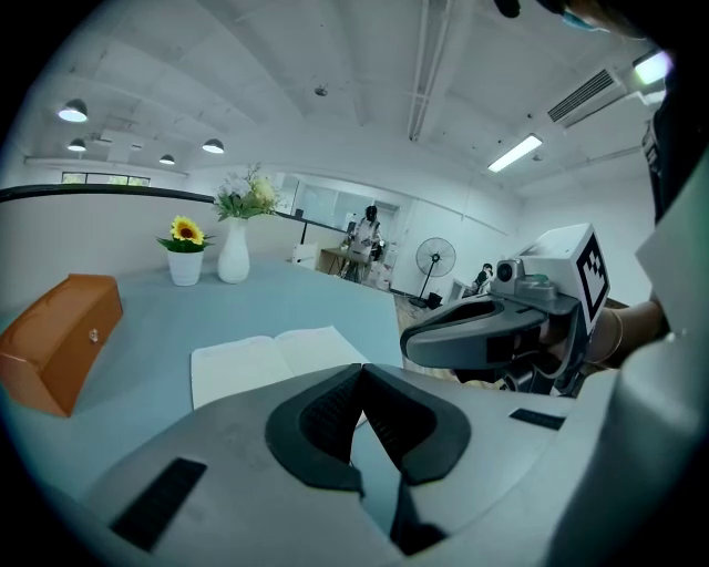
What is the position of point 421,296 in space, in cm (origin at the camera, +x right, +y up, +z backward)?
(137.4, -27.6, -347.2)

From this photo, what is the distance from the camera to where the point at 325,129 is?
298.8 cm

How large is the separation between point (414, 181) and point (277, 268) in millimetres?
3525

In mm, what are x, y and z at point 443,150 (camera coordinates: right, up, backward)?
(1866, 2906, -2829)

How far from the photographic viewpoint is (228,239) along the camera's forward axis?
0.419 metres

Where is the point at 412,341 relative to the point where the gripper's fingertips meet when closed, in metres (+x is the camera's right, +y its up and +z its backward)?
(0.031, 0.012, -0.002)

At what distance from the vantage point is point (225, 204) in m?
0.361

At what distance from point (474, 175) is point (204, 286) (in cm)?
457.3

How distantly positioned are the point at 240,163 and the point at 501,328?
5547 mm

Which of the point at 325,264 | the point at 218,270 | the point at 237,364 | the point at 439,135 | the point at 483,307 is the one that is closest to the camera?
the point at 483,307

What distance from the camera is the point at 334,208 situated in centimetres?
376.2

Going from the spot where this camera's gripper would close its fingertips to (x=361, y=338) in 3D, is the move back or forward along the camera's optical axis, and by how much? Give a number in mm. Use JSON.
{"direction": "forward", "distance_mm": 284}

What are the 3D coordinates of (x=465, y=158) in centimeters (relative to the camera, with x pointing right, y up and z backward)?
(238.0, 275.2, -280.0)

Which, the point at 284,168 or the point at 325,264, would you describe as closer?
the point at 325,264

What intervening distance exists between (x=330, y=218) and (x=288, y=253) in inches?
114.28

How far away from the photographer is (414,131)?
2.566 meters

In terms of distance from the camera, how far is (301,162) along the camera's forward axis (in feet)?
10.666

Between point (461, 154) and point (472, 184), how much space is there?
0.724m

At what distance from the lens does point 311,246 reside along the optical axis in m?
1.261

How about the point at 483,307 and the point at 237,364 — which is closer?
the point at 483,307

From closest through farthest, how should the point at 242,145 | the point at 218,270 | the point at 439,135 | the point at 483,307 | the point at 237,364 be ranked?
the point at 483,307
the point at 237,364
the point at 218,270
the point at 439,135
the point at 242,145

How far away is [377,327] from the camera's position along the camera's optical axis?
0.467 m

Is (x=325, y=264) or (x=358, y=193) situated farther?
(x=358, y=193)

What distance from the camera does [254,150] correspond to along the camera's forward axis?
10.515 feet

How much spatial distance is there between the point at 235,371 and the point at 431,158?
427.6cm

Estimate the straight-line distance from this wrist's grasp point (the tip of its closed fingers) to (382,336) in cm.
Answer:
33.7

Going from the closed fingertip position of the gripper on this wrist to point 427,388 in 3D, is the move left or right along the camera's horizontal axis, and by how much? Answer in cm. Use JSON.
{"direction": "right", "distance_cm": 2.6}
